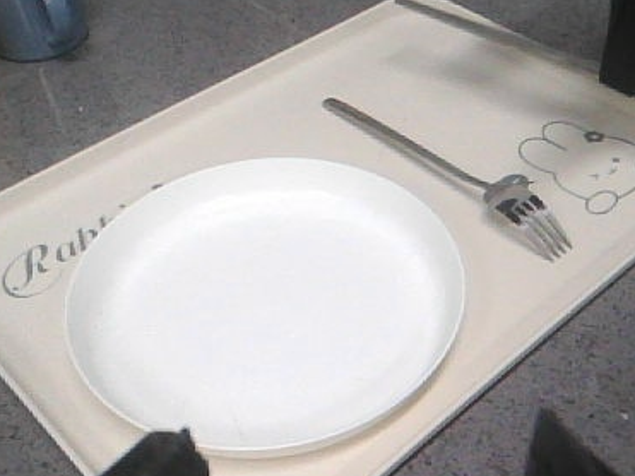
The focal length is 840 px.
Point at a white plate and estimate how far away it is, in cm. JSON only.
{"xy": [269, 302], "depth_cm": 40.4}
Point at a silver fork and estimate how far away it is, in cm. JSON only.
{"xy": [509, 196], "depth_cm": 43.9}
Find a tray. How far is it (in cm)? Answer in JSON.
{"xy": [623, 166], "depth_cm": 47.0}
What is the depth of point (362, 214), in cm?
44.0
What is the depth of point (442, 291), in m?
0.395
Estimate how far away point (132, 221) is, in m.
0.424
